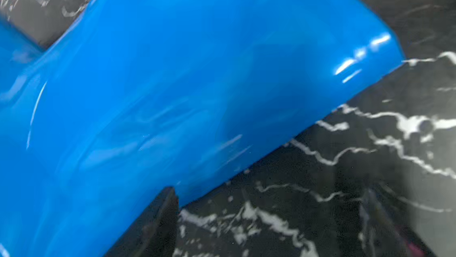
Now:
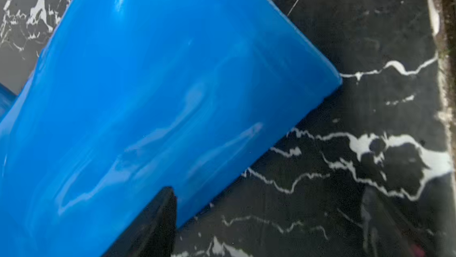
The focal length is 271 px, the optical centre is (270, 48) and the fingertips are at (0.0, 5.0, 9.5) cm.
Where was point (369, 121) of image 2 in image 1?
[420, 104]
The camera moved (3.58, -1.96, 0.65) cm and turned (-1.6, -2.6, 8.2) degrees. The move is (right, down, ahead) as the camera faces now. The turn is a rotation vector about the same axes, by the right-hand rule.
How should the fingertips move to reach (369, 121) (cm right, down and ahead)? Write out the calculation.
In image 1: (420, 104)
Lens distortion: small
Without the rotation = (420, 104) rotated by (1.6, 2.6, -8.2) degrees = (442, 74)
Disparity in x = 442 − 369 = 73 px
Pixels from centre = 442 − 270 = 172 px
Depth = (focal length × move right − pixels from centre × move ahead) / disparity = (271 × 3.58 − 172 × 0.65) / 73 = (970.18 − 111.8) / 73 = 858.38 / 73 = 11.8 cm
Right of the camera ≈ 4.3 cm
Down from the camera ≈ 3.0 cm
Offset = (right, down, depth) − fingertips = (4.3, 3.0, 11.8) − (0.0, 5.0, 9.5) = (4.3, -2.0, 2.3) cm
Is that point where the fingertips would close? no
